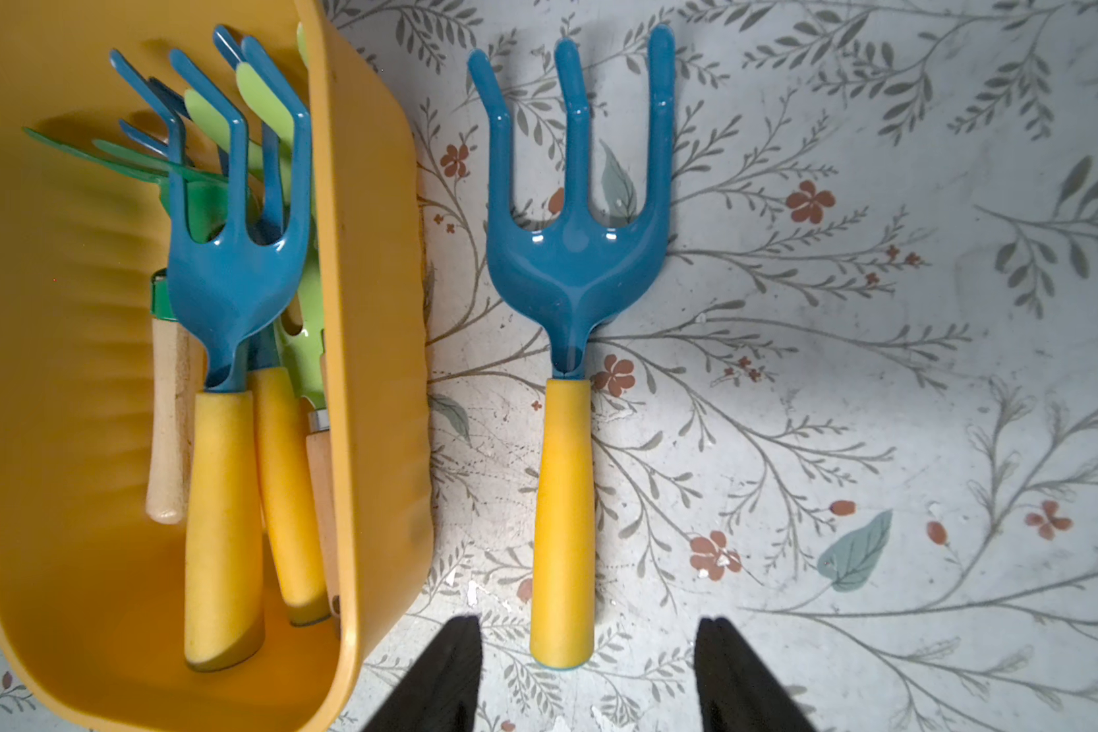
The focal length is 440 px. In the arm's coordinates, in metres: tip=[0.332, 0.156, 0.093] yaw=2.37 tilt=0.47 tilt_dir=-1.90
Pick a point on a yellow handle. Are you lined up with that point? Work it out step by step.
Yellow handle: pixel (565, 490)
Spot straight below the gripper: (643, 514)
Gap right in the picture ≈ -0.027 m
Gap up in the picture ≈ 0.012 m
Picture right, in the arm's axes = (cos(yaw), sin(yaw)) = (cos(2.37), sin(2.37)) = (-0.717, 0.697)
Picture up, in the arm's axes = (-sin(yaw), cos(yaw)) = (-0.697, -0.717)
Move = gap right × picture right + gap up × picture up = -0.027 × (-0.717, 0.697) + 0.012 × (-0.697, -0.717) = (0.011, -0.027) m
Goal = tip + move = (0.332, 0.156) + (0.011, -0.027) = (0.343, 0.129) m
Distance to move = √(0.011² + (-0.027)²) = 0.029 m
Lined up (within 0.02 m)? 0.029 ≥ 0.02, so no
